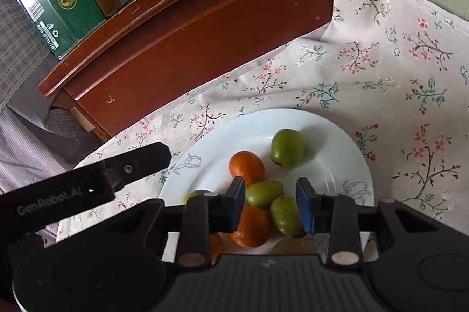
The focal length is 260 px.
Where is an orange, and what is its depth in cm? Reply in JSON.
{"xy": [246, 168], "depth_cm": 21.2}
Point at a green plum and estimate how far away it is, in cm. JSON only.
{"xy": [265, 193], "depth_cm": 19.8}
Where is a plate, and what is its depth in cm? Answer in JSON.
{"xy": [328, 139], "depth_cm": 22.1}
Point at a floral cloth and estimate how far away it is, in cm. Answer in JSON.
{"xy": [447, 97], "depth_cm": 19.6}
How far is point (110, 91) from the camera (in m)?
0.329
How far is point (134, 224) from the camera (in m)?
0.075
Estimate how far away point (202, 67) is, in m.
0.341
